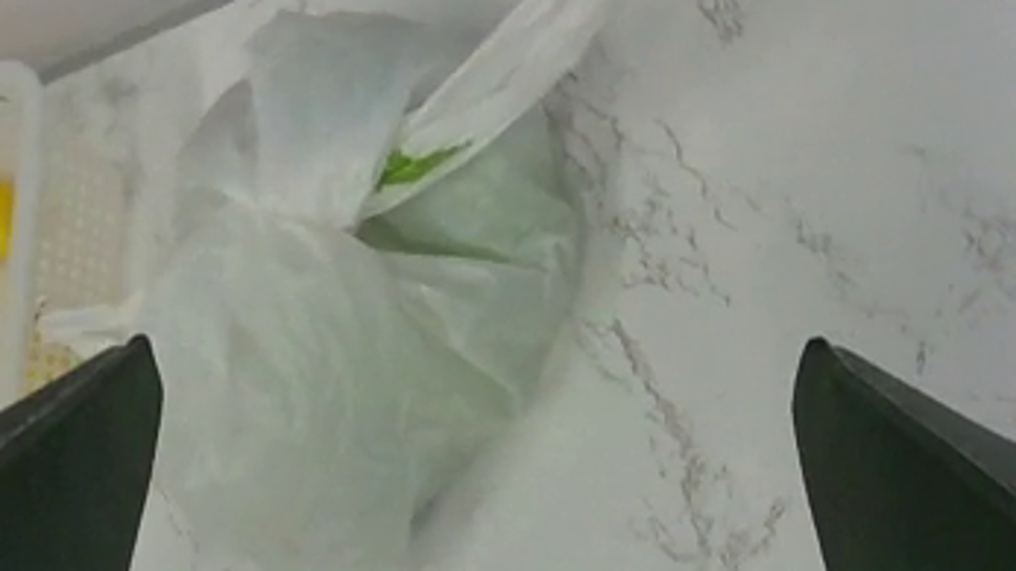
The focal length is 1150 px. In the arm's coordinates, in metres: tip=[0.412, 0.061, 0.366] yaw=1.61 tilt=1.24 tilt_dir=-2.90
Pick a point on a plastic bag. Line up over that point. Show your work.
Plastic bag: pixel (352, 317)
Going straight down, the gripper lands at: (964, 513)
Error right in the image: about -0.207 m
Error up in the image: about 0.081 m
Image right, in the arm's axes = (cos(yaw), sin(yaw)) = (cos(1.61), sin(1.61)) = (-0.039, 0.999)
Image up, in the arm's axes = (-sin(yaw), cos(yaw)) = (-0.999, -0.039)
Move = error right * image right + error up * image up = -0.207 * (-0.039, 0.999) + 0.081 * (-0.999, -0.039) = (-0.073, -0.210) m
Goal = tip + move = (0.412, 0.061) + (-0.073, -0.210) = (0.339, -0.149) m
Distance to move = sqrt((-0.073)^2 + (-0.210)^2) = 0.222 m
Lined up before moving (within 0.02 m)? 0.222 >= 0.02, so no
